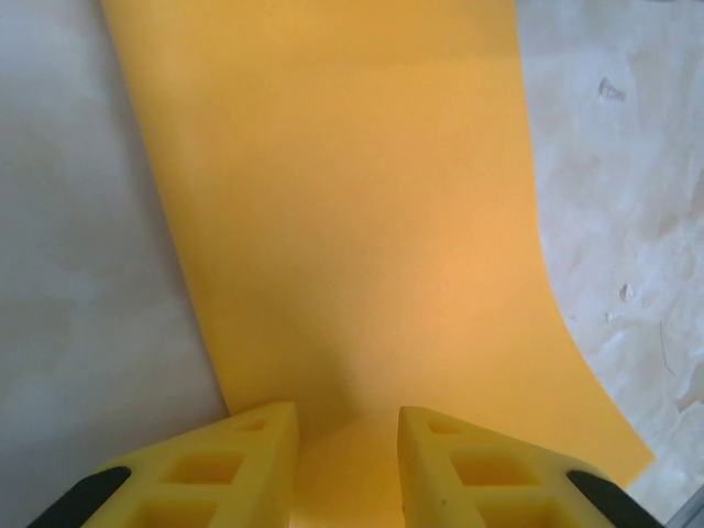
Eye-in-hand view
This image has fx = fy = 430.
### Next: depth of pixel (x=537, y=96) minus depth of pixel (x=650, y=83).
-0.025 meters

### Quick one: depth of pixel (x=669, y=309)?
0.176 meters

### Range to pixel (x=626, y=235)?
0.149 meters

